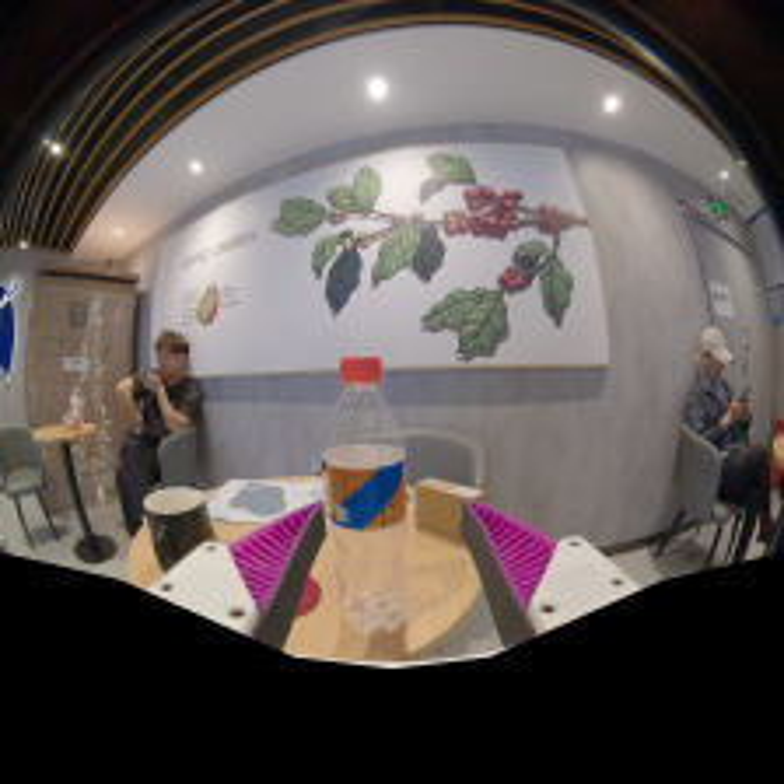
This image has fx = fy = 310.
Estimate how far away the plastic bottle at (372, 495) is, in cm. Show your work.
True size ≈ 5.5 cm
Opposite edges: (327, 495), (404, 495)
Size in pixels = 404 − 327 = 77 px
Distance from the camera = focal length × true size / size in pixels = 310 × 5.5 / 77 = 22.1 cm
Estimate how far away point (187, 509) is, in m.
0.266
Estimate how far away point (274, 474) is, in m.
1.657
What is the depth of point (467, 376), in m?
1.334
